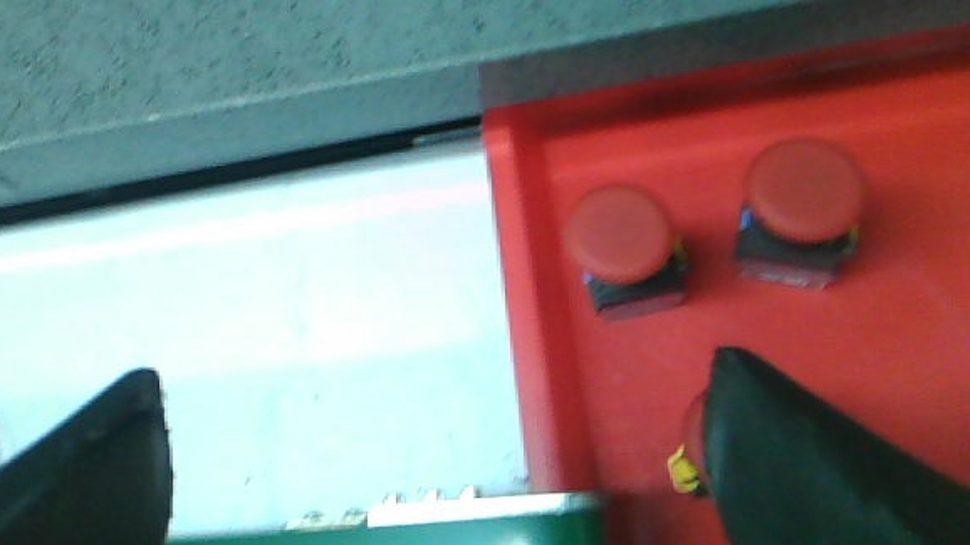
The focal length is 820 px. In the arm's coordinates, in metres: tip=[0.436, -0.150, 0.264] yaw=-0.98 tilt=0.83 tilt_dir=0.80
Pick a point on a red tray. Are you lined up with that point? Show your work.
Red tray: at (878, 341)
Spot straight below the gripper: (564, 518)
Error right in the picture: about 0.120 m
Error up in the picture: about 0.065 m
Picture right, in the arm's axes = (cos(yaw), sin(yaw)) = (cos(-0.98), sin(-0.98)) = (0.557, -0.830)
Picture up, in the arm's axes = (-sin(yaw), cos(yaw)) = (0.830, 0.557)
Move = error right * picture right + error up * picture up = 0.120 * (0.557, -0.830) + 0.065 * (0.830, 0.557) = (0.121, -0.063) m
Target = tip + move = (0.436, -0.150) + (0.121, -0.063) = (0.557, -0.213) m
Distance to move = sqrt(0.121^2 + (-0.063)^2) = 0.136 m
Lined up (within 0.02 m)? 0.136 >= 0.02, so no
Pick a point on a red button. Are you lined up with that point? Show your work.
Red button: at (618, 232)
Spot straight below the gripper: (564, 518)
Error right in the picture: about 0.027 m
Error up in the picture: about 0.091 m
Picture right, in the arm's axes = (cos(yaw), sin(yaw)) = (cos(-0.98), sin(-0.98)) = (0.557, -0.830)
Picture up, in the arm's axes = (-sin(yaw), cos(yaw)) = (0.830, 0.557)
Move = error right * picture right + error up * picture up = 0.027 * (0.557, -0.830) + 0.091 * (0.830, 0.557) = (0.091, 0.028) m
Target = tip + move = (0.436, -0.150) + (0.091, 0.028) = (0.527, -0.122) m
Distance to move = sqrt(0.091^2 + 0.028^2) = 0.095 m
Lined up (within 0.02 m)? 0.095 >= 0.02, so no
